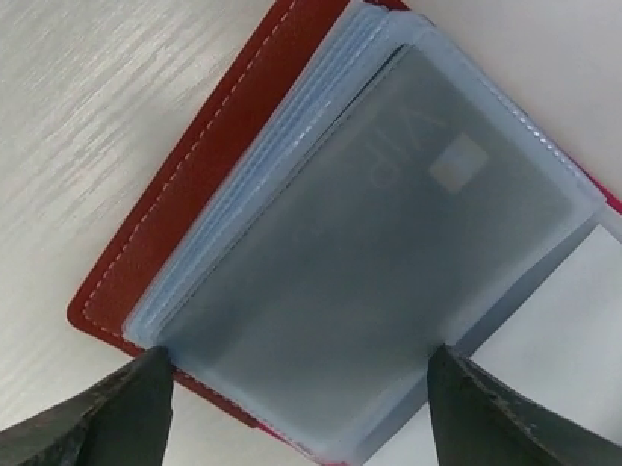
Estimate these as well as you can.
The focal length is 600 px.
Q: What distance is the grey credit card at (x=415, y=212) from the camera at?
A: Depth: 13.1 centimeters.
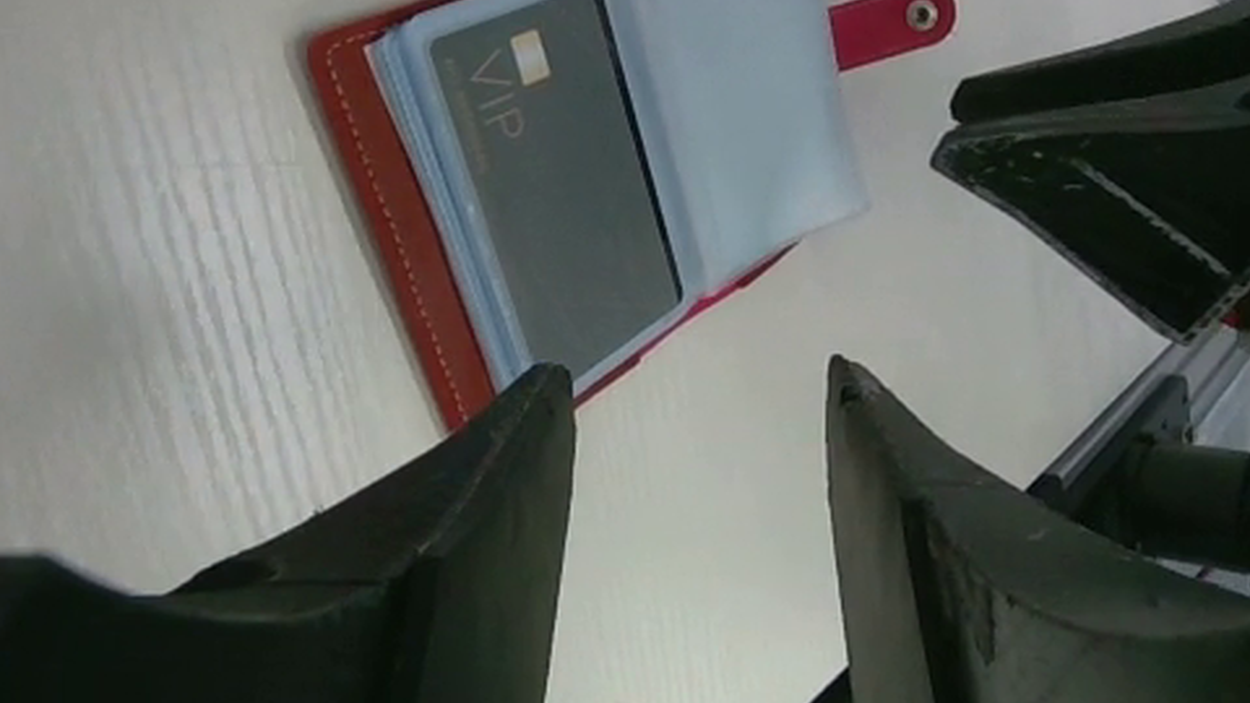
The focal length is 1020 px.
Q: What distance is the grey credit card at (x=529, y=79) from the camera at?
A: Depth: 23.2 centimeters.
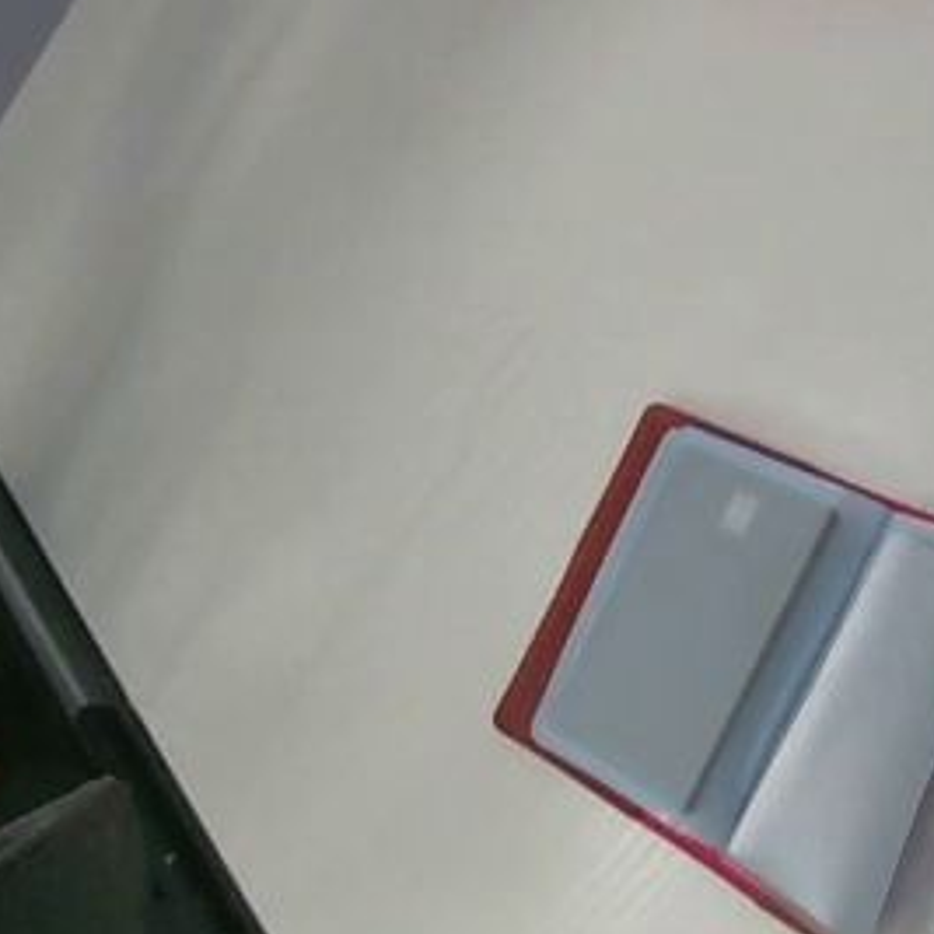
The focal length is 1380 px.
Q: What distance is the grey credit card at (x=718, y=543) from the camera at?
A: Depth: 36.3 centimeters.
